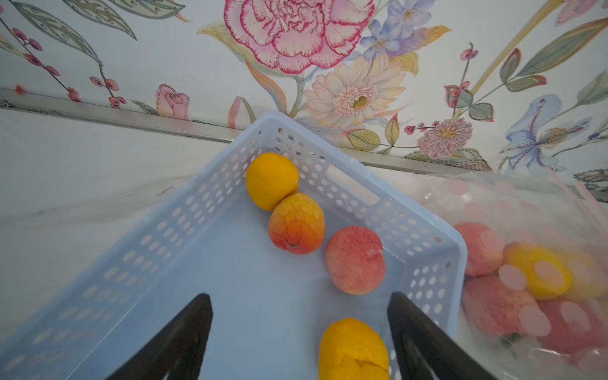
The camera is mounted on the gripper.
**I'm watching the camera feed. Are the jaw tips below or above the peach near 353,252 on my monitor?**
below

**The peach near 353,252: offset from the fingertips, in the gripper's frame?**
right 0.052 m, down 0.065 m, forward 0.100 m

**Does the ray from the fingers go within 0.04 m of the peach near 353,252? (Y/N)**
N

